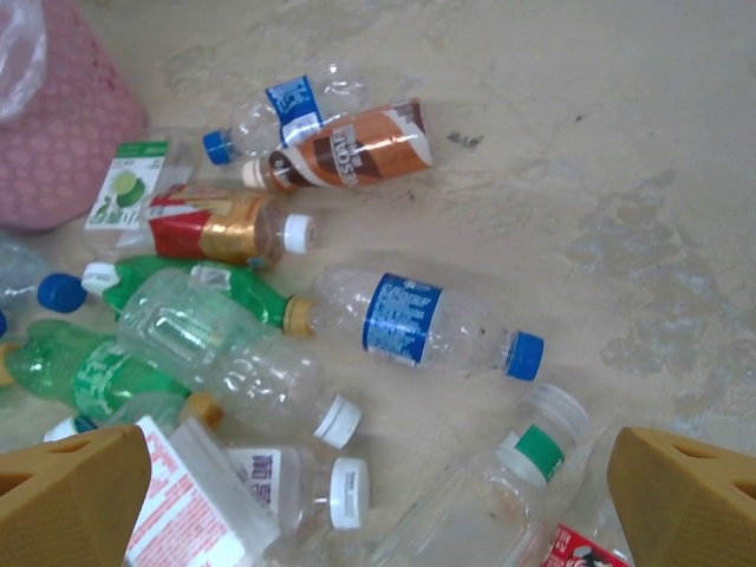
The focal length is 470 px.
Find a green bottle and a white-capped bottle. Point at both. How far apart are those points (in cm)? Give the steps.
Green bottle: at (72, 365), depth ≈ 31.7 cm
White-capped bottle: at (180, 324), depth ≈ 28.9 cm
Gap in the image plane ≈ 9.2 cm
Depth gap = 31.7 - 28.9 = 2.8 cm
Total distance = √(gap in the image plane² + depth gap²) = √(9.2² + 2.8²) = 9.6 cm
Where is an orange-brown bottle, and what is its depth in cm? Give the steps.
Pixel: (197, 221)
Opposite edges: (148, 217), (313, 234)
Size in pixels = √((313 - 148)² + (234 - 217)²) = 166 px
True size ≈ 12.7 cm
Depth = focal length × true size / size in pixels = 470 × 12.7 / 166 = 36.0 cm
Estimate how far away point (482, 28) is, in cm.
47.0
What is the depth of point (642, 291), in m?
0.335
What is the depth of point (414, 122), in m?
0.352
